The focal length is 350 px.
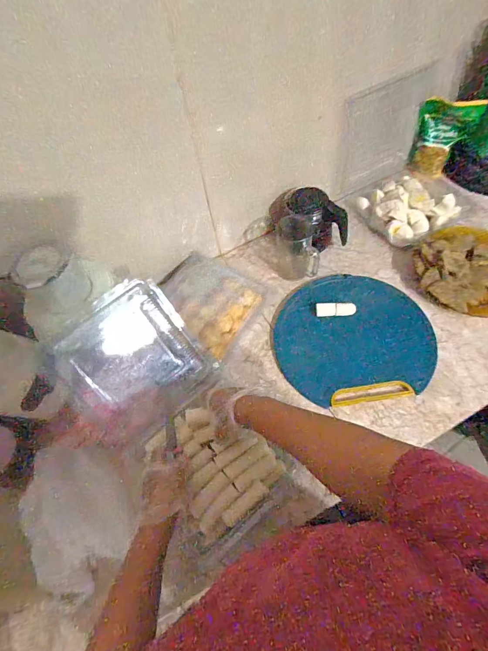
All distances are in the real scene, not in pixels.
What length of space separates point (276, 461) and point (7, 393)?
47.3 cm

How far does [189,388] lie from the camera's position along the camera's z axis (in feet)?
2.108

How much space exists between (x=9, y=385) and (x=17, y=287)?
0.169m

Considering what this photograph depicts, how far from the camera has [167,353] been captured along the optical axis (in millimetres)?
638

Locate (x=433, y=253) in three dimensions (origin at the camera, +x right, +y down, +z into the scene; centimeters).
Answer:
(39.5, -14.9, 72.8)

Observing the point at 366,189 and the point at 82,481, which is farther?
the point at 366,189

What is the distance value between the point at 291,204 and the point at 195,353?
40.7 cm

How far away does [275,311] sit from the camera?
760 mm

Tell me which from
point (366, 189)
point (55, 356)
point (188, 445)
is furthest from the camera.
point (366, 189)

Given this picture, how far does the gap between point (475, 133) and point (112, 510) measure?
1.155m

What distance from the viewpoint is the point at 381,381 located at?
66.0 centimetres

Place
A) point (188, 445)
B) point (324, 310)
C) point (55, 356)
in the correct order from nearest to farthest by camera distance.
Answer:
point (188, 445) → point (55, 356) → point (324, 310)

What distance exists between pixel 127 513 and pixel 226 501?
171 mm

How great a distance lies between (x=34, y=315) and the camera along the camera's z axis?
0.615 metres

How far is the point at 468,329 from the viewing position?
709 millimetres

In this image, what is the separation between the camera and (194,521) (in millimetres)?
534

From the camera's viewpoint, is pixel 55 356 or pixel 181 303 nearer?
pixel 55 356

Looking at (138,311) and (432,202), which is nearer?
(138,311)

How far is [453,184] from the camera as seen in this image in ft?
3.149

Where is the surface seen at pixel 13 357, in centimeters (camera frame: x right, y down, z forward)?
(-39.9, 5.5, 60.4)

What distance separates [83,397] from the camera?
642mm

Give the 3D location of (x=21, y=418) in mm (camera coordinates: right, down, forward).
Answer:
(-389, 162, 609)

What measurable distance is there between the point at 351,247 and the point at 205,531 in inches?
27.20
